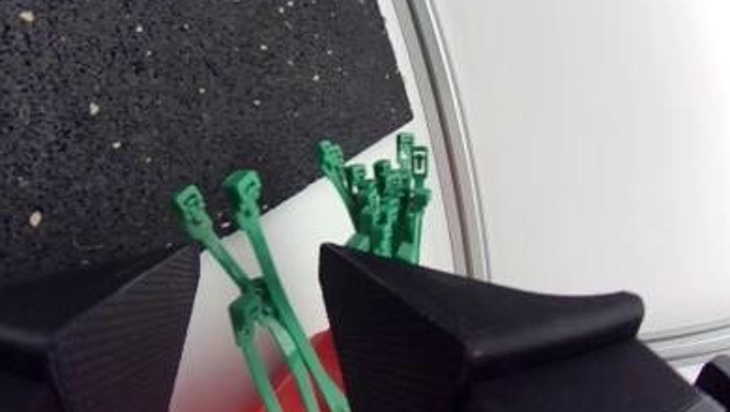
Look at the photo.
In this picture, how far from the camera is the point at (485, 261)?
527 mm
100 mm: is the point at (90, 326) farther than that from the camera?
no
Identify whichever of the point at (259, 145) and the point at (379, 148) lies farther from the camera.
the point at (379, 148)
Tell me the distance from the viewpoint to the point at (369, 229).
165 mm
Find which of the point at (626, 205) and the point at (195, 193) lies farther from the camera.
the point at (626, 205)
